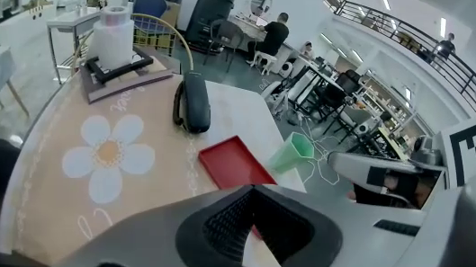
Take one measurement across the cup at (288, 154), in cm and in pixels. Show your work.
True size ≈ 5.9 cm
Endpoints: (283, 143), (295, 168)
Size in the image = √((295 − 283)² + (168 − 143)²) = 28 px
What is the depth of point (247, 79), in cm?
221.1
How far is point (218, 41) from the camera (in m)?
1.865
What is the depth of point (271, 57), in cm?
254.5
